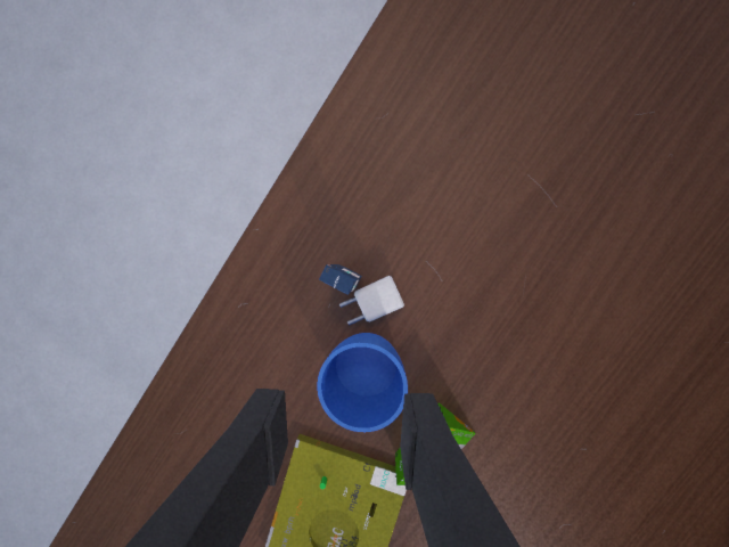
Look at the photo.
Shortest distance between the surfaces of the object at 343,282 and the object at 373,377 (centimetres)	4
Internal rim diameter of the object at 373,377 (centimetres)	7
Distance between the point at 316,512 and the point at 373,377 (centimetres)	15
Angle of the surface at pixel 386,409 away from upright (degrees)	3
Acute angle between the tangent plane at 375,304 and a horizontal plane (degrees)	0
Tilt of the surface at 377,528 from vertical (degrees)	90
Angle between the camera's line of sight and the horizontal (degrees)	85
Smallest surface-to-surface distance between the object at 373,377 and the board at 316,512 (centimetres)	6
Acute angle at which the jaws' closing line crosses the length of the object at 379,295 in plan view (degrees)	26
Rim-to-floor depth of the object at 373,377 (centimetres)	5
